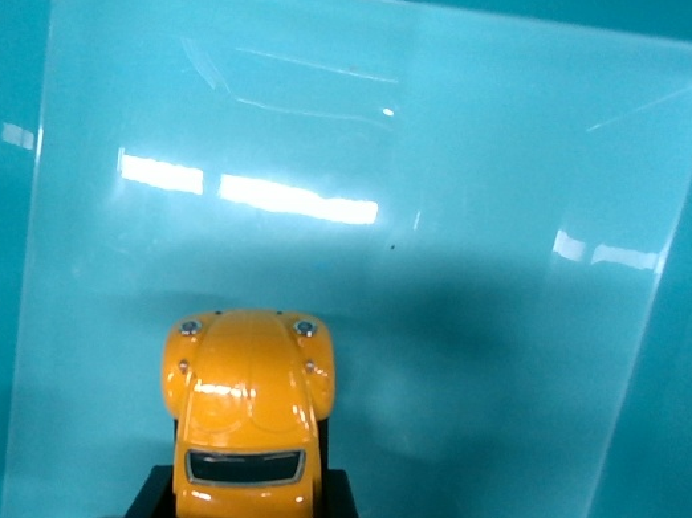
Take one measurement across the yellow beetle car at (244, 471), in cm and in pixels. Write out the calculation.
True size ≈ 3.8 cm
Opposite edges: (174, 471), (321, 471)
Apparent size = 321 - 174 = 147 px
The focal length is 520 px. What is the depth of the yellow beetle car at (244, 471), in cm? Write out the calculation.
Depth = focal length · true size / apparent size = 520 · 3.8 / 147 = 13.4 cm
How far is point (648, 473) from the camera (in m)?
0.164
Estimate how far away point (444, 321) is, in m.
0.182
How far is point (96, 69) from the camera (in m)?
0.181
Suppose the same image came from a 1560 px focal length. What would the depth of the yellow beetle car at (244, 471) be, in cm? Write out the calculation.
Depth = focal length · true size / apparent size = 1560 · 3.8 / 147 = 40.3 cm
